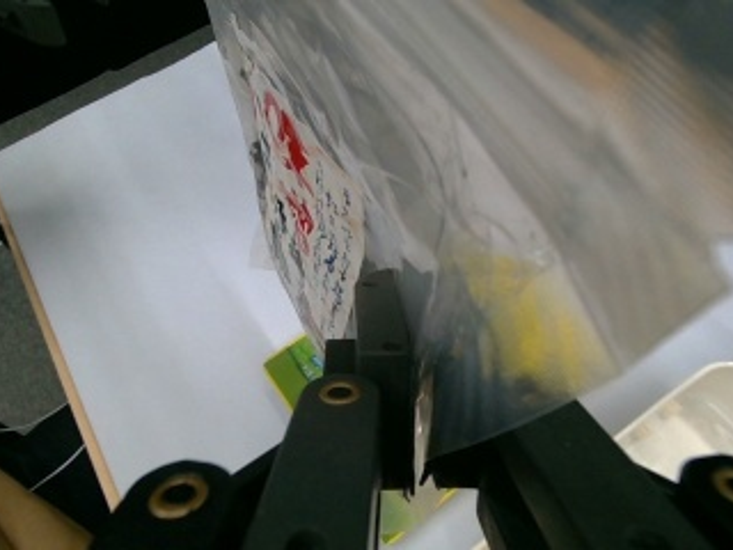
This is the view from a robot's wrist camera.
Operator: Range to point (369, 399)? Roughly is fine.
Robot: approximately 69 millimeters
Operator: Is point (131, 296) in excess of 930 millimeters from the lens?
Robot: no
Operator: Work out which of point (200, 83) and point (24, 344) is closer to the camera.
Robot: point (200, 83)
